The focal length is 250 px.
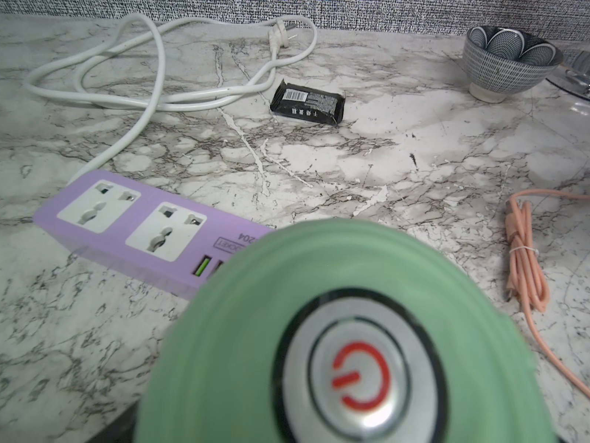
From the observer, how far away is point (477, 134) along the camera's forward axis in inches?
10.42

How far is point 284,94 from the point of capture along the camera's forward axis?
27.1 cm

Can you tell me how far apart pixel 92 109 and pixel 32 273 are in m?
0.181

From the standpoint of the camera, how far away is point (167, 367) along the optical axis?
7.8cm

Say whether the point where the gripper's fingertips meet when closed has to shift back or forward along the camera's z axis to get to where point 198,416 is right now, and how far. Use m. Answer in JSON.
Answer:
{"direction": "back", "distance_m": 0.023}

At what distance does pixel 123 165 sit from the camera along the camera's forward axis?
0.230 meters

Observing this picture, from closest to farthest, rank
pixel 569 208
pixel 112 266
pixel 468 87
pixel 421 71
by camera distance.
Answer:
pixel 112 266 < pixel 569 208 < pixel 468 87 < pixel 421 71

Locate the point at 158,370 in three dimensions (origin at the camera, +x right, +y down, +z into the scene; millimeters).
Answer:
(-41, 42, 79)

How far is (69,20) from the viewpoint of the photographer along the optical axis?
0.419m

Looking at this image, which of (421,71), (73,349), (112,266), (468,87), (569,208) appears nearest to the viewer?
(73,349)

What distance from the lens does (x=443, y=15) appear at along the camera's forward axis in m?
0.461

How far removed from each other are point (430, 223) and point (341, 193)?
0.252 ft

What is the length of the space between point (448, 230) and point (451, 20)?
50.8cm

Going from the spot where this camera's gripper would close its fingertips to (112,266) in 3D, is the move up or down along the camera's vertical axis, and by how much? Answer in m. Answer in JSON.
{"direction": "up", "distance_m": 0.025}

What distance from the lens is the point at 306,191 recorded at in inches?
8.39

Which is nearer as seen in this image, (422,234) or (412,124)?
(422,234)

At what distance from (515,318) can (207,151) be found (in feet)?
0.901

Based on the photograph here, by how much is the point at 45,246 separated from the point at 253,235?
0.480 feet

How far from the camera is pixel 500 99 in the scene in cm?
29.6

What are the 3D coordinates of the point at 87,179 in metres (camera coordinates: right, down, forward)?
(-0.133, -0.025, 0.177)

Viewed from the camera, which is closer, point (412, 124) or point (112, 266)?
point (112, 266)

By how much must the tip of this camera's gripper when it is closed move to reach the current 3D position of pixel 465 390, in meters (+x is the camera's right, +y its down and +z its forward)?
(0.033, -0.011, -0.036)

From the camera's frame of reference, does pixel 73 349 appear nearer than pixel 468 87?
Yes

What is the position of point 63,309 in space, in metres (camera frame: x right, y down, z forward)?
(-0.134, 0.048, 0.160)

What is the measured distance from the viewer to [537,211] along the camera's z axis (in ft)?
0.657

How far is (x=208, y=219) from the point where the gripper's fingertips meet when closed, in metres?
0.104

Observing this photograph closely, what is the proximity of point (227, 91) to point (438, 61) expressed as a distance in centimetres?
33.9
